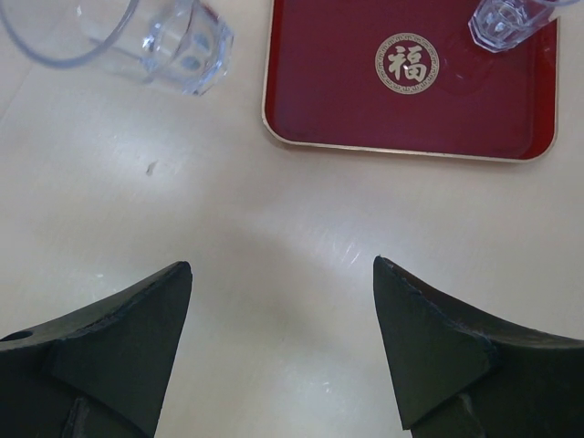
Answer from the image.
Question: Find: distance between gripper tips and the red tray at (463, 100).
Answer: 24.7 cm

